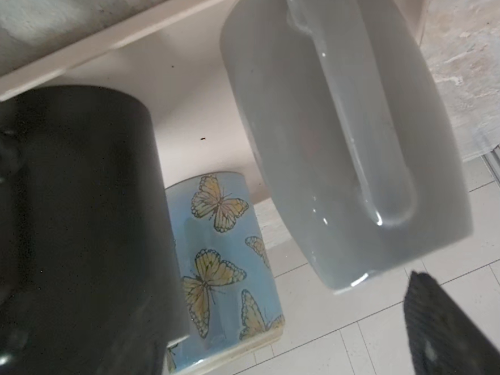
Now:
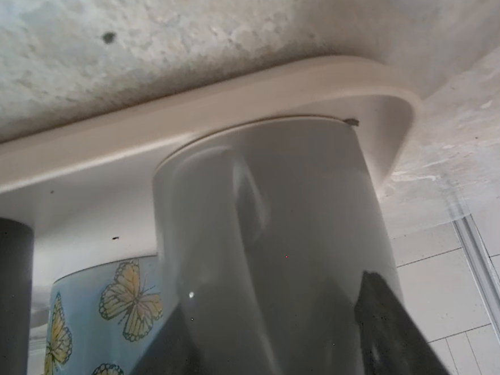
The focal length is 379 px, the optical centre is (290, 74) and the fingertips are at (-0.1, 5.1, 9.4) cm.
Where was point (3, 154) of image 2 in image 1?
[160, 5]
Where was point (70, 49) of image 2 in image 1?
out of view
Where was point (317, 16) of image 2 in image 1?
out of view
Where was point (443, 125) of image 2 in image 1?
[456, 4]
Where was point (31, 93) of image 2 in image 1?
out of view
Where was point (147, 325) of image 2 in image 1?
[231, 221]
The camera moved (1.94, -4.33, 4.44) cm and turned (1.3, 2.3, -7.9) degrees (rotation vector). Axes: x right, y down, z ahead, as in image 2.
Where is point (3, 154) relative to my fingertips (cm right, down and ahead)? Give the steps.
Same point in image 1: (160, 5)
Lens distortion: small
Corrected for the turn = (160, 5) rotated by (-1.3, -2.3, 7.9) degrees = (154, -5)
Parallax in y = -5 - 154 = -159 px
Pixels from centre = -5 - 74 = -79 px
Depth = (focal length · move down - pixels from centre · move ahead) / parallax = (379 · (-4.33) - (-79) · 4.44) / (-159) = (-1641.07 - (-350.76)) / (-159) = -1290.31 / (-159) = 8.1 cm
Right of the camera = (x - centre x) · depth / focal length = (3 - 290) · 8.1 / 379 = -6.1 cm
Down from the camera = (y - centre y) · depth / focal length = (154 - 74) · 8.1 / 379 = 1.7 cm
Offset = (right, down, depth) - fingertips = (-6.1, 1.7, 8.1) - (-0.1, 5.1, 9.4) = (-6.0, -3.4, -1.3) cm
If I closed now, would that point be between the fingertips? no
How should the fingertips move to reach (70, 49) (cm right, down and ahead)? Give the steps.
Same point in image 1: out of view, so can't triangulate
Depth ≈ 7.6 cm
Right of the camera = (x - centre x) · depth / focal length = (70 - 290) · 7.6 / 379 = -4.4 cm
Down from the camera = (y - centre y) · depth / focal length = (49 - 74) · 7.6 / 379 = -0.5 cm
Offset = (right, down, depth) - fingertips = (-4.4, -0.5, 7.6) - (-0.1, 5.1, 9.4) = (-4.3, -5.6, -1.8) cm
If I closed now, would that point be between the fingertips? no
